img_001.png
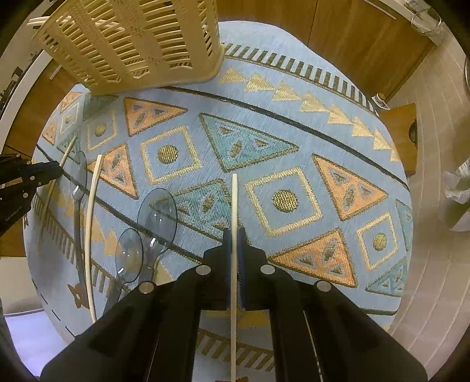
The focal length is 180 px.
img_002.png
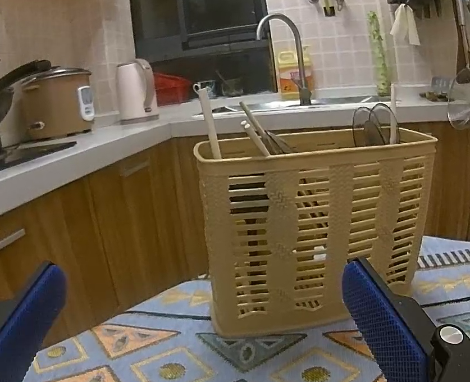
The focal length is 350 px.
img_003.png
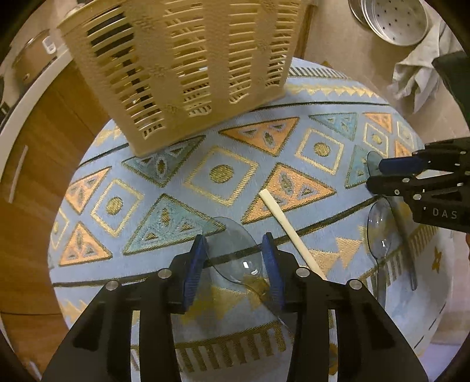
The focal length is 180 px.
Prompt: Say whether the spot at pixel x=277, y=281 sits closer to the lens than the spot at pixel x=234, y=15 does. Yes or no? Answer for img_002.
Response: yes

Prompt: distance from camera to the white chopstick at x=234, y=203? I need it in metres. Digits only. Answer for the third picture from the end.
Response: 0.131

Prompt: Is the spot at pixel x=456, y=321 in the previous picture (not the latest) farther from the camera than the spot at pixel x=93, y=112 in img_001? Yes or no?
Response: yes

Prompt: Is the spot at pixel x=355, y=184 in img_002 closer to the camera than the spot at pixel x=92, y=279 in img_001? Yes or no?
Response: no

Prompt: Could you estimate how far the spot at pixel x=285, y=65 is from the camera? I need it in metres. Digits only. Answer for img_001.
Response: 0.152

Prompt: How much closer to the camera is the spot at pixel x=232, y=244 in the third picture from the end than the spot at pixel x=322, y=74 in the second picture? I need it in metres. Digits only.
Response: 1.357

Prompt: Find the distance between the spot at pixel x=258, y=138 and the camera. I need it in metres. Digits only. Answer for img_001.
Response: 0.140

